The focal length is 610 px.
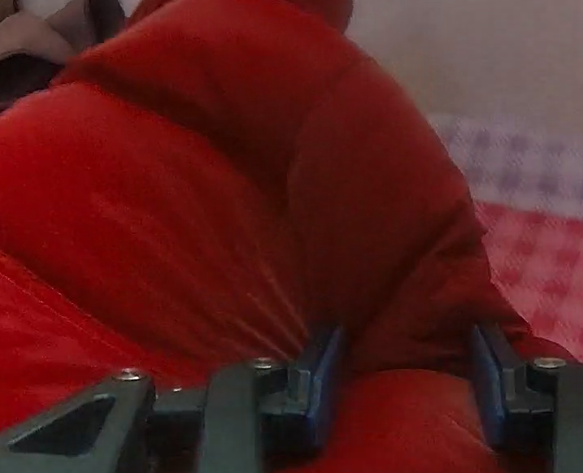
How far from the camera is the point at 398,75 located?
15.80 inches

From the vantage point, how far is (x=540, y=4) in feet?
1.00

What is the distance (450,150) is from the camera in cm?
37.6

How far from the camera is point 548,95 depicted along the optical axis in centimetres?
32.9

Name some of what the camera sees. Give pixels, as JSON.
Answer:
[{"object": "jacket", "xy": [156, 182]}]

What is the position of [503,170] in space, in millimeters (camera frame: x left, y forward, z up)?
(-127, 350, 40)

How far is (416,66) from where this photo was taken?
38.8 centimetres

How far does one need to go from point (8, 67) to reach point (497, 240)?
53.7cm

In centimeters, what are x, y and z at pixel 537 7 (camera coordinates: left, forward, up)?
(-13.6, 30.8, 13.2)

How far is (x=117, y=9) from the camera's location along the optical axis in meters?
0.61

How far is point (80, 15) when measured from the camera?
61.2 centimetres

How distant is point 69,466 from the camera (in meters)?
0.07
